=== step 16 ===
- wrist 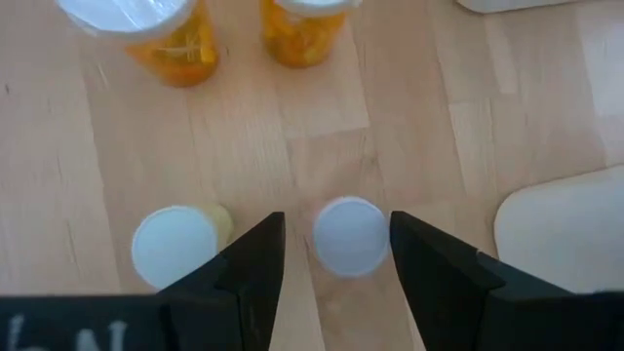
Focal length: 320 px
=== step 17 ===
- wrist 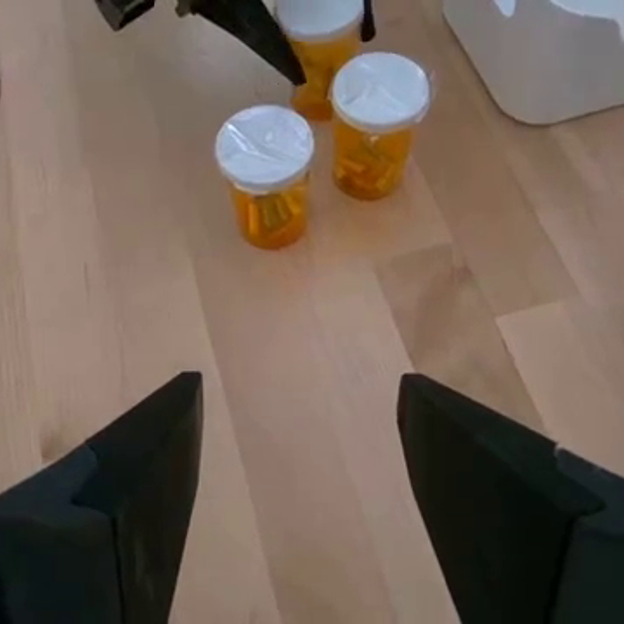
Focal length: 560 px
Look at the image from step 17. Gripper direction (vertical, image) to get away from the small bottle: down.
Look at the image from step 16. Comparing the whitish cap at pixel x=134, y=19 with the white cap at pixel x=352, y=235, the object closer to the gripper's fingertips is the white cap.
